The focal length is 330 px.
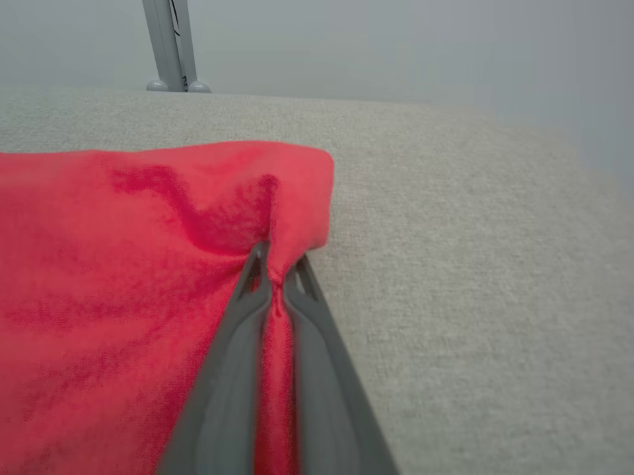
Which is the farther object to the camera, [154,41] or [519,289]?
[154,41]

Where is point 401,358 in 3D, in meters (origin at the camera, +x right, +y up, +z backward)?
(0.032, -0.046, -0.126)

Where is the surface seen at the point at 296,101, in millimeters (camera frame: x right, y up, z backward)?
(-18, 114, -266)

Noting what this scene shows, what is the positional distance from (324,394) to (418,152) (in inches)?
7.84

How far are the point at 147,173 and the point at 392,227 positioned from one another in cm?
12.2

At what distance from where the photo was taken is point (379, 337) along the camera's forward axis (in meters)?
0.130

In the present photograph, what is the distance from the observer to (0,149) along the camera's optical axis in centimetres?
16.8

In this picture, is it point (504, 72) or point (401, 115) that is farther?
point (504, 72)

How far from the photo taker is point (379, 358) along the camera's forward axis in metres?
0.125

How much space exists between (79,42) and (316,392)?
24.72 inches

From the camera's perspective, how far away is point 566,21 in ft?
1.547

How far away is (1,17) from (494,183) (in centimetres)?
68.6

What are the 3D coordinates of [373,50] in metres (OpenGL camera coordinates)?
(0.085, 0.284, -0.493)

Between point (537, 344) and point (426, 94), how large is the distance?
50.5 centimetres

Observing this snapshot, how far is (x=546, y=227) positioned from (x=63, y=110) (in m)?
0.325

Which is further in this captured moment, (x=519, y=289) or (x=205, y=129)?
(x=205, y=129)

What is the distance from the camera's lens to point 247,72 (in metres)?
0.506

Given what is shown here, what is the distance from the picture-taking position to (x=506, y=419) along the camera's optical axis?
11.8 centimetres

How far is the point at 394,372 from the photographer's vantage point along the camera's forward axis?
0.122m

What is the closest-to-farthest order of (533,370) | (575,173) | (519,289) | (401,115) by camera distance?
(533,370) < (519,289) < (575,173) < (401,115)

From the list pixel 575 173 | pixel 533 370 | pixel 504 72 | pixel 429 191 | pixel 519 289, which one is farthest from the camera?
pixel 504 72

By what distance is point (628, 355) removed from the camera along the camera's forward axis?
144 mm

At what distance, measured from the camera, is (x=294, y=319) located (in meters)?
0.076
